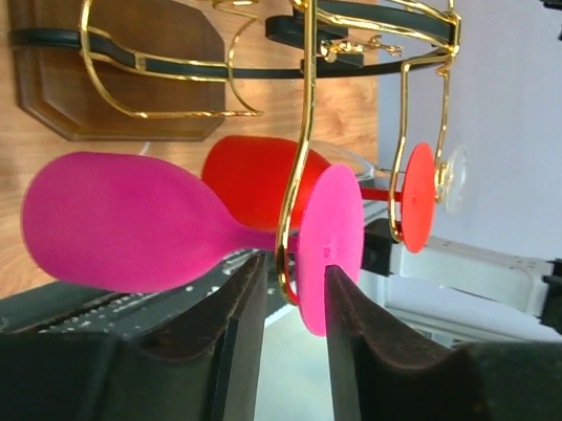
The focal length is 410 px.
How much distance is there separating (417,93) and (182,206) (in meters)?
0.755

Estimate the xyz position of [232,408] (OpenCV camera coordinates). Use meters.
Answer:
(-0.009, 0.038, 0.078)

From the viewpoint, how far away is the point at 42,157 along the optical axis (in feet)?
1.109

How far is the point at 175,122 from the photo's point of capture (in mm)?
433

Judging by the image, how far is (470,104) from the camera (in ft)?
2.560

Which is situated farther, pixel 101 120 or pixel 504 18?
pixel 504 18

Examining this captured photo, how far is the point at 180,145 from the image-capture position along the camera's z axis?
0.449 metres

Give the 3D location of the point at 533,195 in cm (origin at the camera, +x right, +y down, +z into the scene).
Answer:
(47.5, -2.9, 74.9)

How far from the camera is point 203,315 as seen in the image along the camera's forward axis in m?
0.089

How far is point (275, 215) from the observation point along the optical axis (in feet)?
1.062

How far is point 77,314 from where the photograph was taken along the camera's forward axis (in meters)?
0.378

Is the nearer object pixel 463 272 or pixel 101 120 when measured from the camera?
pixel 101 120

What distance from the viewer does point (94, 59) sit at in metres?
0.334

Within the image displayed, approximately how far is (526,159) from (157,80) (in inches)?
26.44

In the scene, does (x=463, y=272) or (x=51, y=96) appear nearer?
(x=51, y=96)

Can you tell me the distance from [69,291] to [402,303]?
0.747 m

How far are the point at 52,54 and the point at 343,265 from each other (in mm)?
288

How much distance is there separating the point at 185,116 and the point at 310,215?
311 mm

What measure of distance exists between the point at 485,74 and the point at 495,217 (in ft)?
0.903

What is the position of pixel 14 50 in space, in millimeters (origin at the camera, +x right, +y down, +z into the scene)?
(-201, -120, 312)

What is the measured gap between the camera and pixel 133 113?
382mm

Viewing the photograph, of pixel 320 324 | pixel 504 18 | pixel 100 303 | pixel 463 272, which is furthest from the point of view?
pixel 504 18

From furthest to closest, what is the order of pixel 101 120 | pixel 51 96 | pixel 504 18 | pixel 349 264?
1. pixel 504 18
2. pixel 101 120
3. pixel 51 96
4. pixel 349 264
